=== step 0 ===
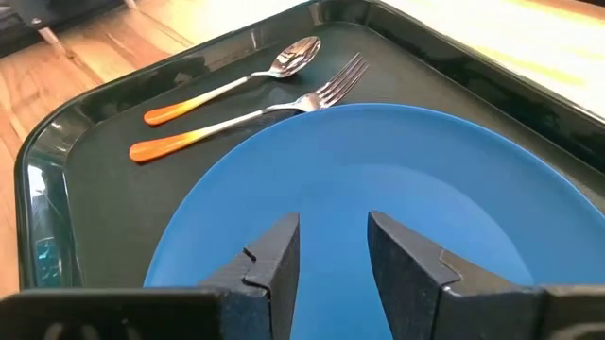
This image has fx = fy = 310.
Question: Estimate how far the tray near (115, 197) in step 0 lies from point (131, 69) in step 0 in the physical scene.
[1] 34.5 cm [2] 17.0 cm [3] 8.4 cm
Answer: 2

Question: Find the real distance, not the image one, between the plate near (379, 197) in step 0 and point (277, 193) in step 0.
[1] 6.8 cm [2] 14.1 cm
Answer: 1

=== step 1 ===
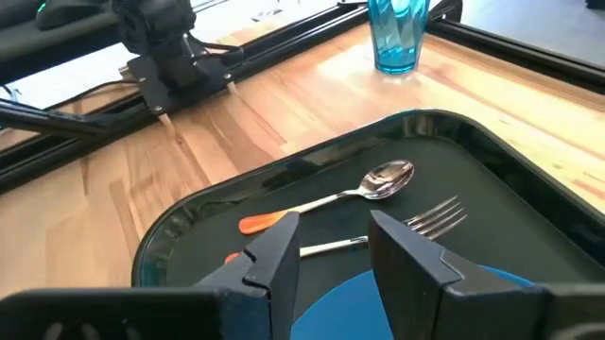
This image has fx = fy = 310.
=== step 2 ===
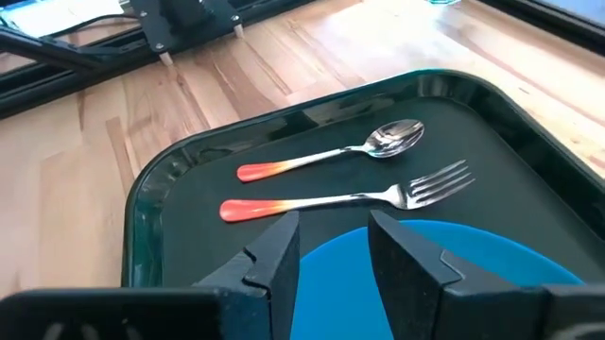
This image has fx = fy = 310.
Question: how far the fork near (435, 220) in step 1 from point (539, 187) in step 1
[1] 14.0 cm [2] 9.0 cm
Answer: 2

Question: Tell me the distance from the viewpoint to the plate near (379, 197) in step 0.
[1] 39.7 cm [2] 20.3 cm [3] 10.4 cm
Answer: 2

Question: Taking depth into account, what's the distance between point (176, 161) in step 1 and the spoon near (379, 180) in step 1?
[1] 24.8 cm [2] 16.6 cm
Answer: 1

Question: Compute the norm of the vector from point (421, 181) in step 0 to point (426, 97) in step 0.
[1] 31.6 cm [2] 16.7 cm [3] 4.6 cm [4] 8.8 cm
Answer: 4

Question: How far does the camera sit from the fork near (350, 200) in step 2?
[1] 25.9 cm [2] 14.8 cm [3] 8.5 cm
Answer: 1

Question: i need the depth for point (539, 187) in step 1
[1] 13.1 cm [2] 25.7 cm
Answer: 2

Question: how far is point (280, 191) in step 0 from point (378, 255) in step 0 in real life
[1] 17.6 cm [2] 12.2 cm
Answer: 2

